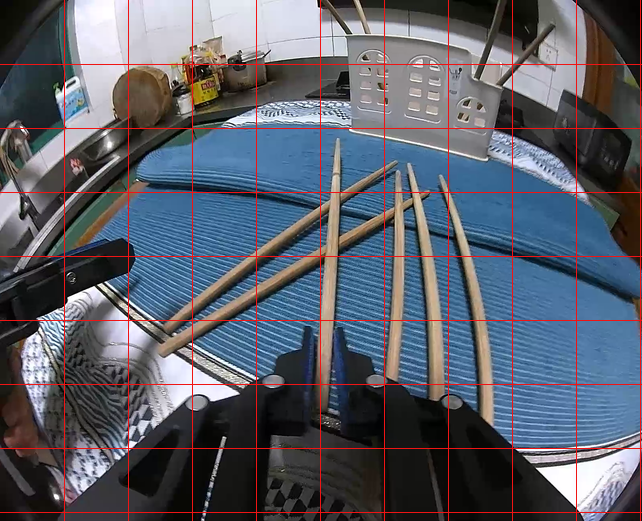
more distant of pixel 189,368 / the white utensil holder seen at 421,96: white utensil holder seen at 421,96
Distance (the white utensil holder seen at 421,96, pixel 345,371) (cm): 29.5
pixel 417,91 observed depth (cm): 21.2
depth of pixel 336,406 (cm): 10.7
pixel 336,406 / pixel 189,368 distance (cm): 8.5
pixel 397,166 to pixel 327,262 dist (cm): 15.0
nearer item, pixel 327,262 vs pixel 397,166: pixel 327,262
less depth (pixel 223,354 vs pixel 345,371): pixel 345,371
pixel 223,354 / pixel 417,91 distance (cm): 31.8
